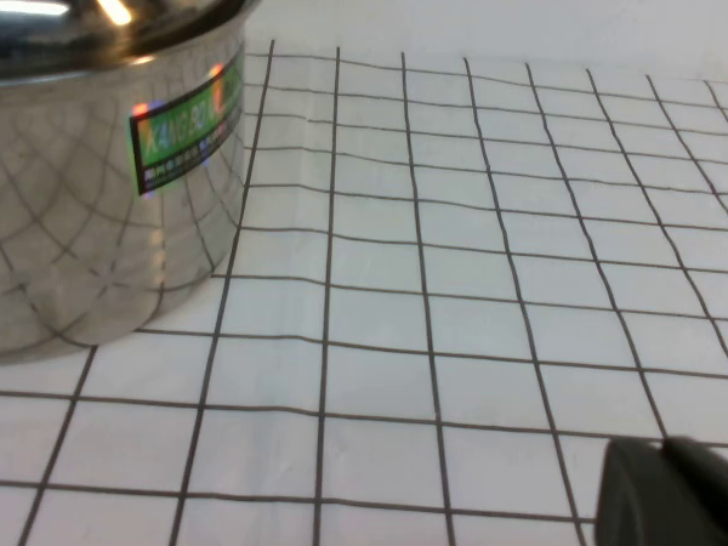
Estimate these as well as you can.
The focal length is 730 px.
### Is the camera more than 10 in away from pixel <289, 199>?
Yes

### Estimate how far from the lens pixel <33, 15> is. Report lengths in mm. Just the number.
224

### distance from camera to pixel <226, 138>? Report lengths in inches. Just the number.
12.8

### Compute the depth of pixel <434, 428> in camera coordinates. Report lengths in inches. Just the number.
12.4

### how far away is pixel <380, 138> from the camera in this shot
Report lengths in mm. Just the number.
492

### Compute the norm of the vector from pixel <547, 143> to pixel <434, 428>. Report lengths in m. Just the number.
0.274

